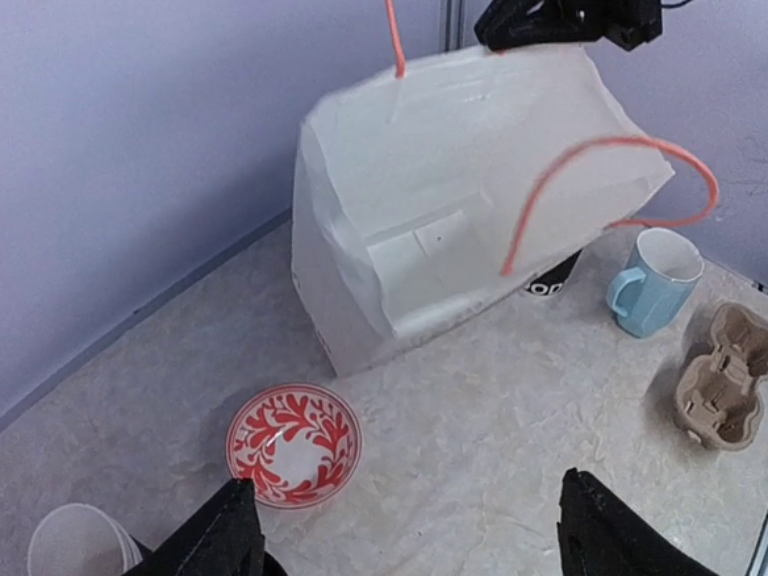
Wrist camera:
Which direction, right or left, should a viewer glance to move from the light-blue mug over to the cup in this picture? Answer: left
Suppose the frame were flipped horizontally; would the light-blue mug then be leftward of the cup? Answer: yes
Suppose someone insists the cup is not farther from the camera than the light-blue mug. Are they right or wrong? Answer: right
Would the light-blue mug need a longer hook than the cup to pull it in to the camera? Answer: yes
